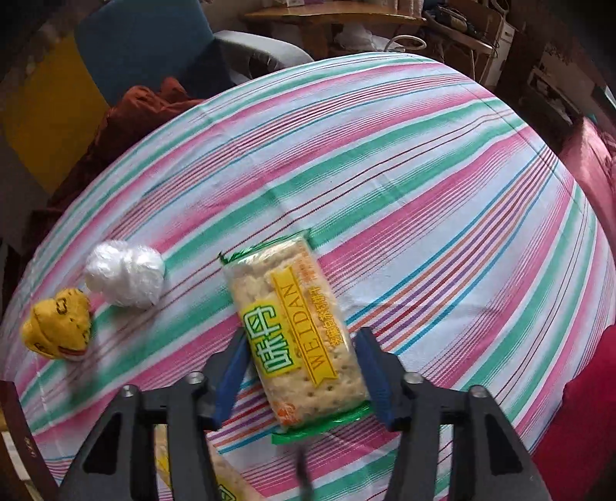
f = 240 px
Query: How wide is the cracker packet near <302, 350> where the fingers would close on it? A rough figure will do.
Result: 2 inches
Query: The cracker packet near <302, 350> is how far from the camera?
a. 2 inches
b. 4 inches
Result: b
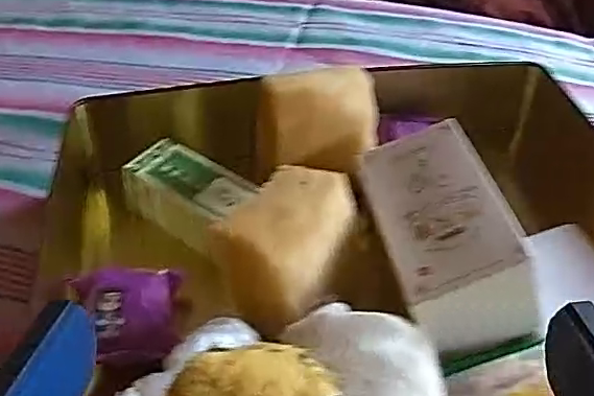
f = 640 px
Query: How wide is the yellow sponge near <278, 243> where the fingers would close on it?
a. 3 inches
b. 2 inches
c. 4 inches
d. 6 inches
Result: b
Query: The yellow sponge near <278, 243> is how far from the camera?
a. 30 inches
b. 10 inches
c. 17 inches
Result: b
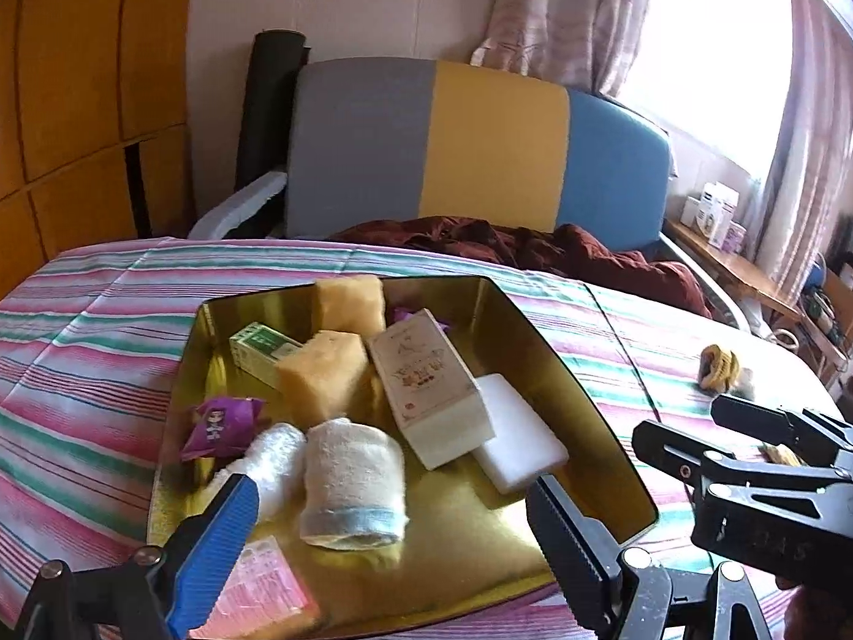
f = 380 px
Query: The small carton near <431, 390> is how far from the camera?
a. 15 inches
b. 9 inches
c. 3 inches
d. 5 inches
Result: b
